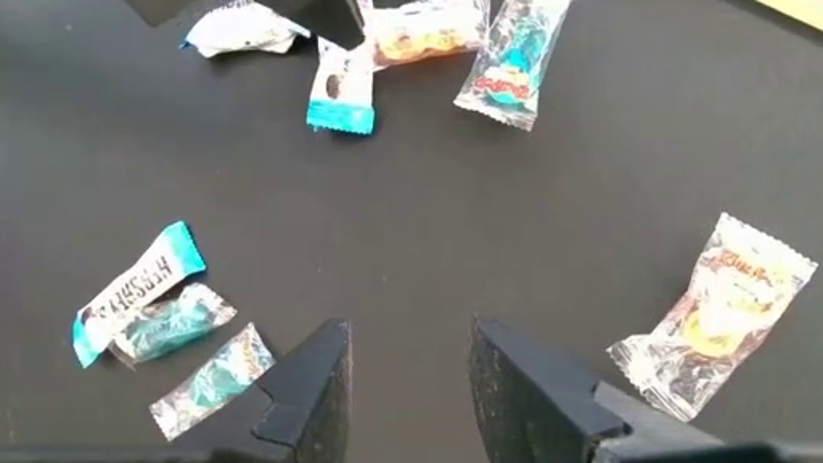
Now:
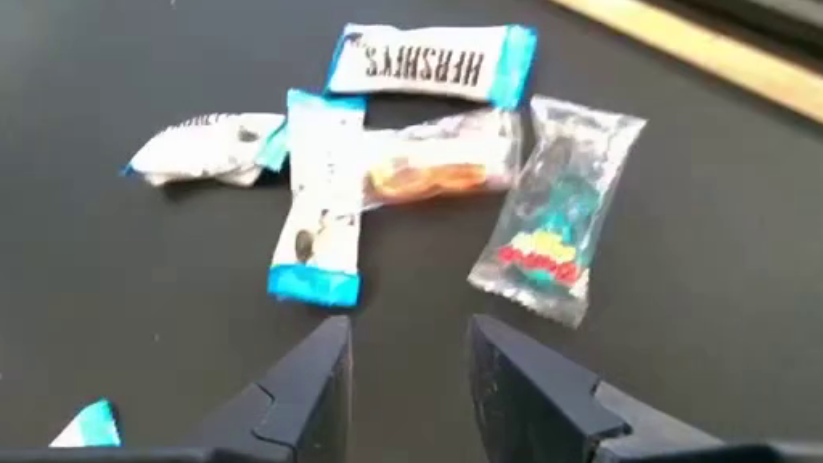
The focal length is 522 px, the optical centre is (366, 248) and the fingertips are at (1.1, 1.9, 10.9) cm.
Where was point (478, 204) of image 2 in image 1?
[459, 56]
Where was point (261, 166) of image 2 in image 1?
[295, 34]
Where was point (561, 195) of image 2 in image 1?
[520, 38]
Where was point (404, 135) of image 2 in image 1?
[402, 11]
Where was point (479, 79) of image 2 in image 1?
out of view
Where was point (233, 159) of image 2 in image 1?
[272, 31]
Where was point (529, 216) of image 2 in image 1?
[497, 55]
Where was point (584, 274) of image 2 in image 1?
[535, 93]
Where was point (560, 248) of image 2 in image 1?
[518, 76]
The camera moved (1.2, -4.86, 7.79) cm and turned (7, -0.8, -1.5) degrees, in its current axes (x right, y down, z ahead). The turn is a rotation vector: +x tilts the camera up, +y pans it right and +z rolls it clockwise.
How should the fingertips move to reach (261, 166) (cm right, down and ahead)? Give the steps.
Same point in image 1: (295, 34)
Lens distortion: small
Corrected for the turn = (295, 34) rotated by (-7, 0.8, 1.5) degrees = (310, 104)
Shift in y = 104 - 166 = -62 px
Pixels from centre = 104 - 248 = -144 px
Depth = (focal length · move down - pixels from centre · move ahead) / shift = (522 · (-4.86) - (-144) · 7.79) / (-62) = (-2536.92 - (-1121.76)) / (-62) = -1415.16 / (-62) = 22.8 cm
Right of the camera = (x - centre x) · depth / focal length = (261 - 366) · 22.8 / 522 = -4.6 cm
Down from the camera = (y - centre y) · depth / focal length = (166 - 248) · 22.8 / 522 = -3.6 cm
Offset = (right, down, depth) - fingertips = (-4.6, -3.6, 22.8) - (1.1, 1.9, 10.9) = (-5.7, -5.5, 11.9) cm
If I closed now, would that point be between the fingertips? no
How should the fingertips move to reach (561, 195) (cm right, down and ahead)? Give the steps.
Same point in image 1: (520, 38)
Lens distortion: small
Corrected for the turn = (520, 38) rotated by (-7, 0.8, 1.5) degrees = (526, 112)
Shift in y = 112 - 195 = -83 px
Pixels from centre = 112 - 248 = -136 px
Depth = (focal length · move down - pixels from centre · move ahead) / shift = (522 · (-4.86) - (-136) · 7.79) / (-83) = (-2536.92 - (-1059.44)) / (-83) = -1477.48 / (-83) = 17.8 cm
Right of the camera = (x - centre x) · depth / focal length = (561 - 366) · 17.8 / 522 = 6.6 cm
Down from the camera = (y - centre y) · depth / focal length = (195 - 248) · 17.8 / 522 = -1.8 cm
Offset = (right, down, depth) - fingertips = (6.6, -1.8, 17.8) - (1.1, 1.9, 10.9) = (5.5, -3.7, 6.9) cm
If I closed now, would that point be between the fingertips? no
